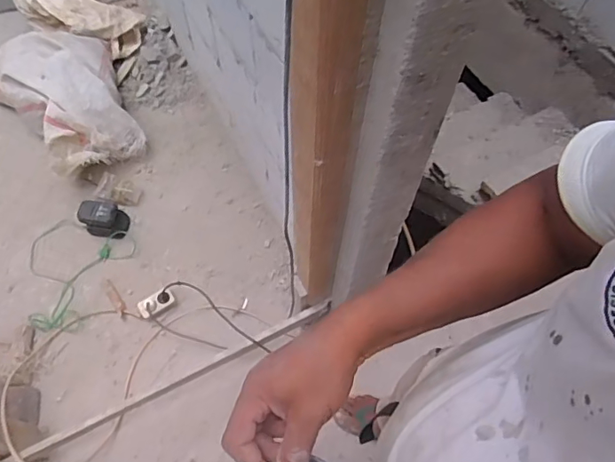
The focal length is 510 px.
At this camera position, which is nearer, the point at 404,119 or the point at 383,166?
the point at 404,119

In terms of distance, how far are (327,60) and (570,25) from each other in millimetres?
2026

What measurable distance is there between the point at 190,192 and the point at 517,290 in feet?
4.568

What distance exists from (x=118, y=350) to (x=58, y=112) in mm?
748

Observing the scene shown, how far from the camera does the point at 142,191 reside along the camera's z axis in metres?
1.676

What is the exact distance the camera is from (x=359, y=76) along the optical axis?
0.643 metres

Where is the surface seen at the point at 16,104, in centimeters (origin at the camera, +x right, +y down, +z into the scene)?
(-97.4, -42.3, 170.8)

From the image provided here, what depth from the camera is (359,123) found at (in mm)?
719

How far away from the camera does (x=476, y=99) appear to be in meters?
2.687

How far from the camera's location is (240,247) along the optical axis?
5.285ft

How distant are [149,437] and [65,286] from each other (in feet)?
1.679

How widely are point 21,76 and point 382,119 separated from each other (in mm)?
1446

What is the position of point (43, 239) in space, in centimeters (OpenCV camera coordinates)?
(-81.4, 2.6, 157.3)

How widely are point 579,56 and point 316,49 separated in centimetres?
201.4

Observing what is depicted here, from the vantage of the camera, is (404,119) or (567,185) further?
(404,119)

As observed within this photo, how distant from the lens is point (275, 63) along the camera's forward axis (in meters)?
0.961

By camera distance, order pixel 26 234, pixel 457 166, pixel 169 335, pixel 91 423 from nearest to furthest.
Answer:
1. pixel 91 423
2. pixel 169 335
3. pixel 26 234
4. pixel 457 166

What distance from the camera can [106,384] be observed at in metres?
1.423

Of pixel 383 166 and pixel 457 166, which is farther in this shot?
pixel 457 166

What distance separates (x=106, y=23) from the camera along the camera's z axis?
183.4cm

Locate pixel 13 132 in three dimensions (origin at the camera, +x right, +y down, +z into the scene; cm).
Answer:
(-103.1, -34.4, 179.3)

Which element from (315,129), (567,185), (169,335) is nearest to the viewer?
(567,185)

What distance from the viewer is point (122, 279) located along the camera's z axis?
5.114 ft
